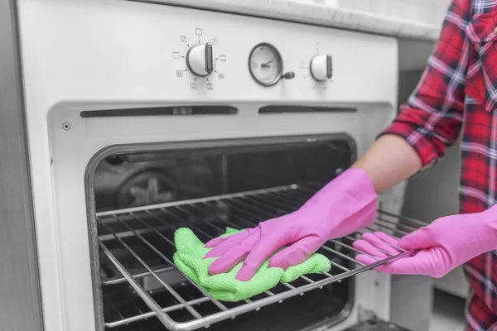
Q: How far does the oven vent slot at (164, 111) lie from the point of view of this shot? (Unit: centimeters)
A: 89.8
Q: camera to the green microfiber cloth at (228, 280) distance pls
(Unit: centimeters)
A: 74.2
Q: What's the real length of the oven vent slot at (164, 111), longest dimension? (Unit: centimeters)
A: 22.8
Q: distance the green microfiber cloth at (228, 280) and the oven vent slot at (164, 111)
(Unit: centimeters)
A: 28.3
Q: In this picture, how far from the camera is the pink rubber glove at (300, 228)? (Unit: centimeters)
A: 86.4
Q: What is the real-world size of the green microfiber cloth at (228, 280) at its longest? (Unit: centimeters)
A: 19.3
